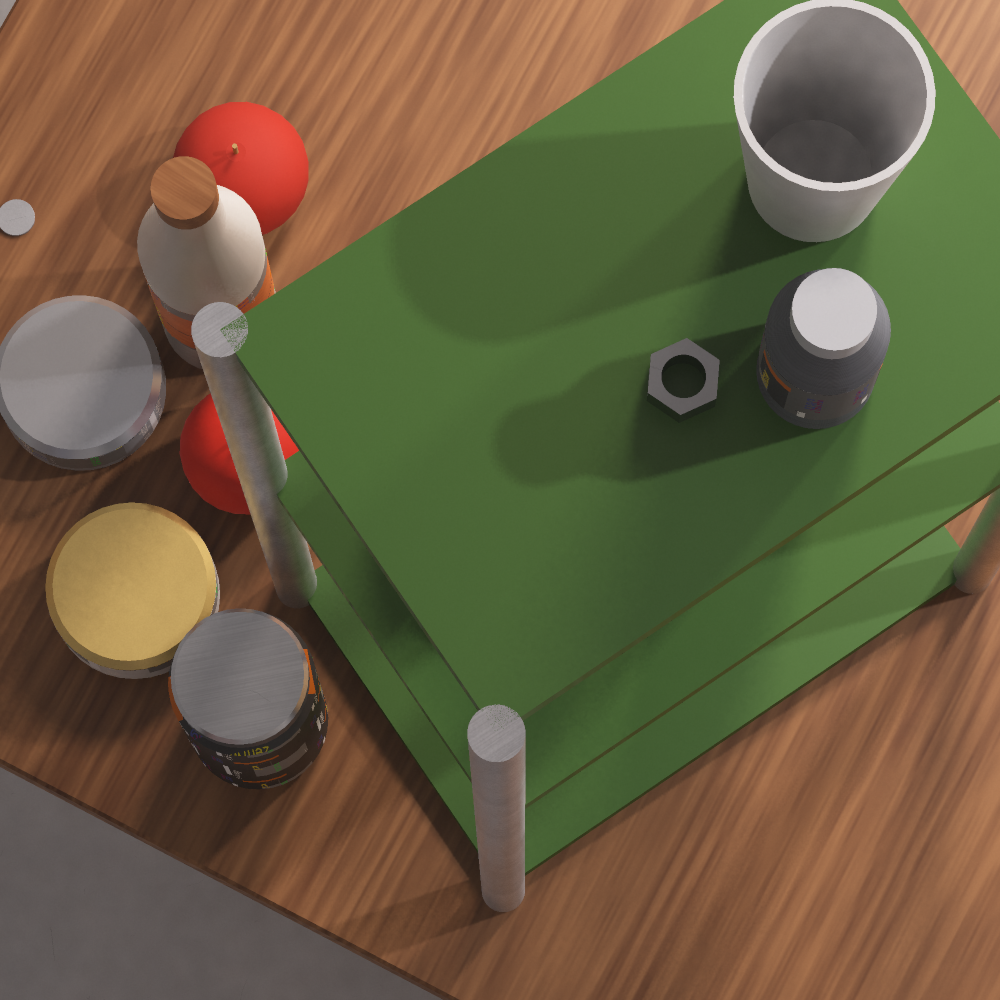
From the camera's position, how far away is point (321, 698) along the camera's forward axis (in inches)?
75.74

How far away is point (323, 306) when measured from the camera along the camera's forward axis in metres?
1.50

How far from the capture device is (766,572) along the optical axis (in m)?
1.74

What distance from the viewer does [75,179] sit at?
2.06 meters

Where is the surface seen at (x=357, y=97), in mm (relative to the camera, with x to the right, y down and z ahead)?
(-74, -209, 2063)

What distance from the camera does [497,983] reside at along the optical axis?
77.49 inches

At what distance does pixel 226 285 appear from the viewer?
189.2 centimetres

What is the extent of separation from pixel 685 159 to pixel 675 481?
0.12 m

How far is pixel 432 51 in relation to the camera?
206.8cm

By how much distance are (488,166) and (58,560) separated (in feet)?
1.77

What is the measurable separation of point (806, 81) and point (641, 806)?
1.969 ft

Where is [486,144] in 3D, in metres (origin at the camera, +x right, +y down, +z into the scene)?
(-0.007, -0.184, 2.058)

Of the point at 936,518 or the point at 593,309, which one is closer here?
the point at 593,309

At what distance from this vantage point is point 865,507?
174.2 centimetres

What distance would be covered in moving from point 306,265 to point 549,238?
0.56 metres

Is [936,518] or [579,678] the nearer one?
[579,678]
